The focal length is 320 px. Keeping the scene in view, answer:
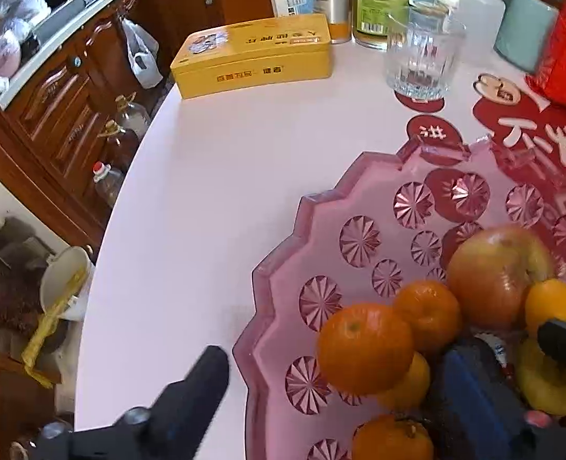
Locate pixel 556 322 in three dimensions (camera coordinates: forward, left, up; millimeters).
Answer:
(95, -113, -36)

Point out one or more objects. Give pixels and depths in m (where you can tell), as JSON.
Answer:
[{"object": "drinking glass", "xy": [422, 62]}, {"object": "large orange", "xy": [364, 349], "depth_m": 0.127}, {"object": "yellow tin", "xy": [254, 54], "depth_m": 0.318}, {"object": "squeeze bottle", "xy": [480, 10], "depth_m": 0.279}, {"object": "pink cut-glass plate", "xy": [283, 246]}, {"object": "red apple", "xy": [498, 278], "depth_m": 0.138}]

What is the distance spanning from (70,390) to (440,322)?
131.3 cm

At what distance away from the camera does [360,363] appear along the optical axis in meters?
0.13

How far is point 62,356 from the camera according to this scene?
0.99 metres

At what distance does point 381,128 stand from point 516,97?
0.684ft

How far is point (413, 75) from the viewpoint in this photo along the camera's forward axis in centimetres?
29.2

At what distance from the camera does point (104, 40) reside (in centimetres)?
109.2

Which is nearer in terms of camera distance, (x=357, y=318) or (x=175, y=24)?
(x=357, y=318)

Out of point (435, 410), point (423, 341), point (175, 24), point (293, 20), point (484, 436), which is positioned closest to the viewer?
point (484, 436)

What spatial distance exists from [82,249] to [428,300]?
3.856 feet

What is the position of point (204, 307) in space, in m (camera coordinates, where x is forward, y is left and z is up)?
(0.220, 0.056, -0.053)

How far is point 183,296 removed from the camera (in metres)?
0.23

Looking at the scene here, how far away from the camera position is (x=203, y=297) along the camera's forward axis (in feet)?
0.73

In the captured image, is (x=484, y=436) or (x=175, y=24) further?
(x=175, y=24)

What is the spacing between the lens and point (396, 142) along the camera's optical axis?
0.907ft

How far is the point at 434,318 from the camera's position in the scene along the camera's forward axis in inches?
5.95

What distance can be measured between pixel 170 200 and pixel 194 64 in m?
0.17
